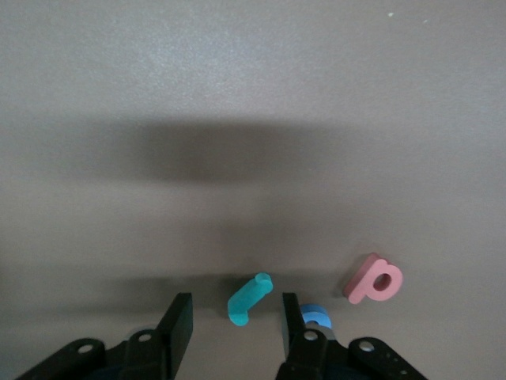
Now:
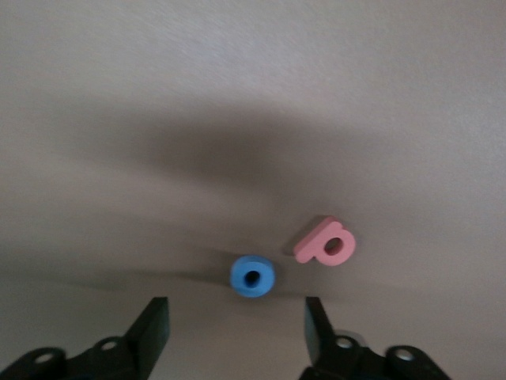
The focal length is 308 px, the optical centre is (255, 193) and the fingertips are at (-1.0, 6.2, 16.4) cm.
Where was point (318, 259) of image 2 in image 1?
[369, 296]
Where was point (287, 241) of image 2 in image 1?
[337, 284]
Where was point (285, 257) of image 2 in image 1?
[338, 300]
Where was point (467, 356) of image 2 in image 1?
out of view
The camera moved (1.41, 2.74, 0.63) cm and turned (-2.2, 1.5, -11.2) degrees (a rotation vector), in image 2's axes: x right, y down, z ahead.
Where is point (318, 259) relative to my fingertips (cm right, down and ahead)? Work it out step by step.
In image 1: (369, 296)
Lens distortion: small
Without the rotation = (369, 296) rotated by (2.2, -1.5, 11.2) degrees = (338, 301)
Disparity in y = 301 - 259 = 42 px
Pixels from centre = 301 - 193 = 108 px
Depth = (focal length · move down - pixels from centre · move ahead) / disparity = (308 · 2.74 - 108 · 0.63) / 42 = (843.92 - 68.04) / 42 = 775.88 / 42 = 18.5 cm
Right of the camera = (x - centre x) · depth / focal length = (318 - 255) · 18.5 / 308 = 3.8 cm
Down from the camera = (y - centre y) · depth / focal length = (259 - 193) · 18.5 / 308 = 4.0 cm
Offset = (right, down, depth) - fingertips = (3.8, 4.0, 18.5) - (-1.0, 6.2, 16.4) = (4.8, -2.2, 2.1) cm
If I closed now, would that point be between the fingertips? no
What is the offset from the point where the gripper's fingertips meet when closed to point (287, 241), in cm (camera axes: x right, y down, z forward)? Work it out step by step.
In image 1: (337, 284)
Lens distortion: small
Without the rotation = (337, 284) rotated by (2.2, -1.5, 11.2) degrees = (310, 284)
Disparity in y = 284 - 241 = 43 px
Pixels from centre = 284 - 193 = 91 px
Depth = (focal length · move down - pixels from centre · move ahead) / disparity = (308 · 2.74 - 91 · 0.63) / 43 = (843.92 - 57.33) / 43 = 786.59 / 43 = 18.3 cm
Right of the camera = (x - centre x) · depth / focal length = (287 - 255) · 18.3 / 308 = 1.9 cm
Down from the camera = (y - centre y) · depth / focal length = (241 - 193) · 18.3 / 308 = 2.9 cm
Offset = (right, down, depth) - fingertips = (1.9, 2.9, 18.3) - (-1.0, 6.2, 16.4) = (2.9, -3.3, 1.9) cm
If I closed now, would that point be between the fingertips? no
